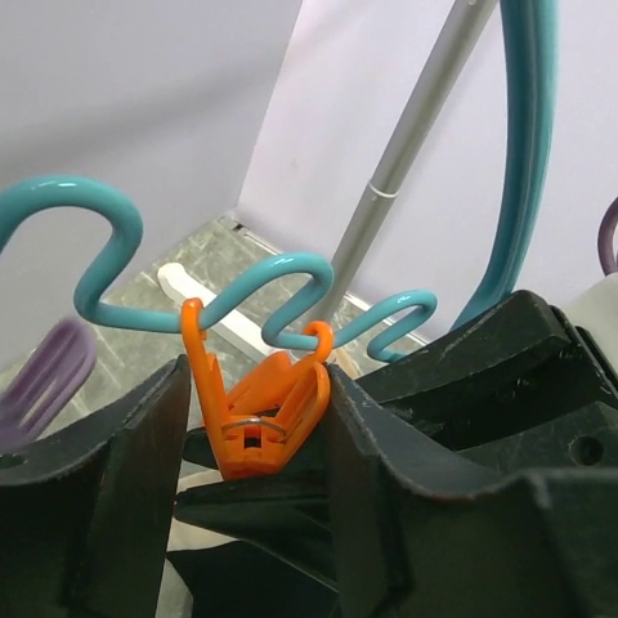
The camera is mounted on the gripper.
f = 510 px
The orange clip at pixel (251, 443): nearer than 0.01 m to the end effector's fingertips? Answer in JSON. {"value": false}
